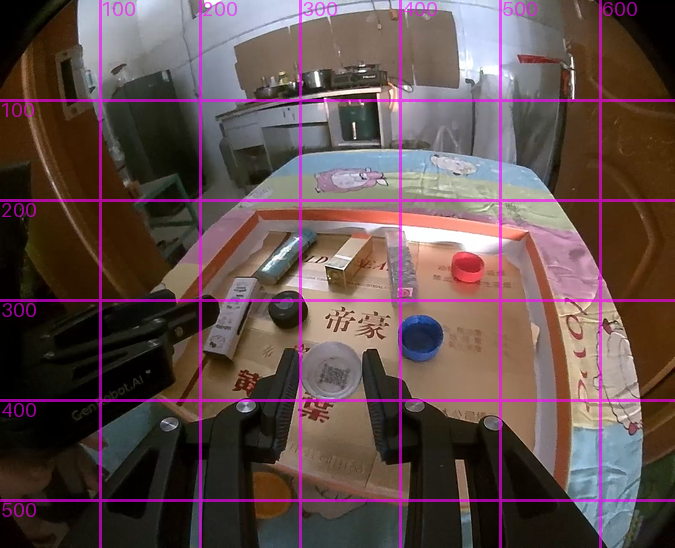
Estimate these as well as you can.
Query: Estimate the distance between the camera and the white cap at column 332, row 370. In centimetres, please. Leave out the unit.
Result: 12.2
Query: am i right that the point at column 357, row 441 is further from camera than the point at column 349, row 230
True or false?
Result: false
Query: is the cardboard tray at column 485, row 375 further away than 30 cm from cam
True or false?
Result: false
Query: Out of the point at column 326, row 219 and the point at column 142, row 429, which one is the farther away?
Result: point at column 326, row 219
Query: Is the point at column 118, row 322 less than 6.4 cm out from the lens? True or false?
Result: false
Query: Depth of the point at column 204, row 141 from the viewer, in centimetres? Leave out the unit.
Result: 218.9
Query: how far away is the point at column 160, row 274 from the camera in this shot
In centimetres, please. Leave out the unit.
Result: 29.2
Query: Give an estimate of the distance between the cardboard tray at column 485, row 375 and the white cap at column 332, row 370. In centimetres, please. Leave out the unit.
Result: 10.7
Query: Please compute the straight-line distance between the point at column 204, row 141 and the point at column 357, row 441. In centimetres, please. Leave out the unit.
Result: 296.3
